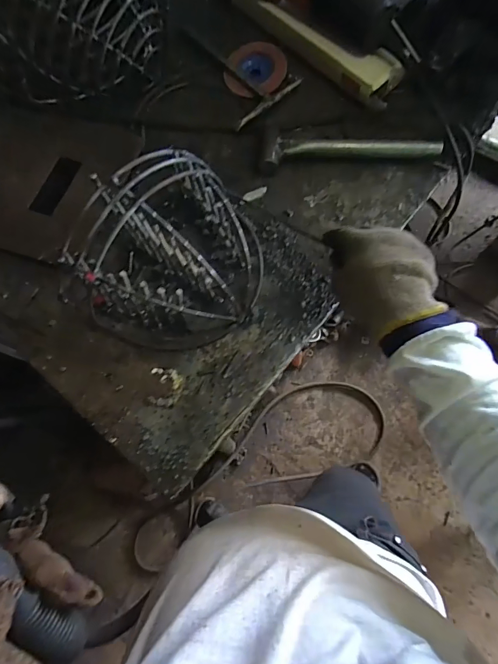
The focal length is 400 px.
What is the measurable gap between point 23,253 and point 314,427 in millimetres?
1024

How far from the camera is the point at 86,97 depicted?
57.6 centimetres

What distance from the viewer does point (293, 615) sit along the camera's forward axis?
26.1 cm

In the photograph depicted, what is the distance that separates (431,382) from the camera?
0.33 meters

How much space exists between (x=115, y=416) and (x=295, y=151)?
414mm

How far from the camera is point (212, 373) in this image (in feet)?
1.51

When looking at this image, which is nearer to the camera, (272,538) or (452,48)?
(272,538)

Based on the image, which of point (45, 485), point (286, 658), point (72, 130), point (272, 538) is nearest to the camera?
point (286, 658)

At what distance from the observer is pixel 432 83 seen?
0.54 metres

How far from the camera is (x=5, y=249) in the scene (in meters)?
0.52

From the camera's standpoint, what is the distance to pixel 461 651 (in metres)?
0.29

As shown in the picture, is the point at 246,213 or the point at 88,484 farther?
the point at 88,484

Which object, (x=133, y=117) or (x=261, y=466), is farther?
(x=261, y=466)

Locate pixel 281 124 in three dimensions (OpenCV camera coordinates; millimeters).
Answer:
(47, -302, 575)

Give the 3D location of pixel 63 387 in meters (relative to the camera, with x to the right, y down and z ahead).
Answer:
(-0.214, 0.064, 0.456)

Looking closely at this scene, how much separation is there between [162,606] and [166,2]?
786 mm

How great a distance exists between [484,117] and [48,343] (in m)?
0.64

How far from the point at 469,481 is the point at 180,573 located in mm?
245

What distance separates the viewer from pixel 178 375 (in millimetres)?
459

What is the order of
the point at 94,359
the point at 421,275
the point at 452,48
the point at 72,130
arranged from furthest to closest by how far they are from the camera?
the point at 72,130 > the point at 452,48 > the point at 94,359 > the point at 421,275

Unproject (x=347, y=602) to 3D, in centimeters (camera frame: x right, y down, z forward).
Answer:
(6.8, 18.8, 27.5)

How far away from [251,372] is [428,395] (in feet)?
0.63

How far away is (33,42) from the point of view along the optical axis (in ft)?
1.68
